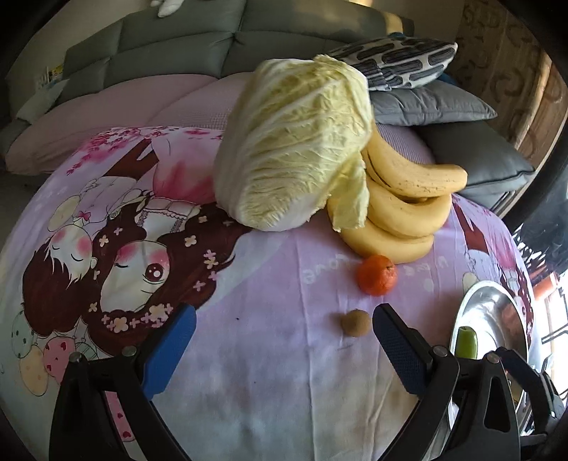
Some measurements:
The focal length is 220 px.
the surface at (271, 181) camera distance:
14.8 cm
depth to the surface at (124, 116):
39.0 cm
camera depth of the surface at (462, 263):
24.7 cm
depth at the surface at (294, 316):
18.1 cm
the surface at (151, 203) vs the surface at (198, 134) farther:
the surface at (198, 134)
3D dist the surface at (271, 181) to the surface at (462, 263):
30.6 cm
the surface at (214, 357) distance from the surface at (151, 203):
18.7 cm
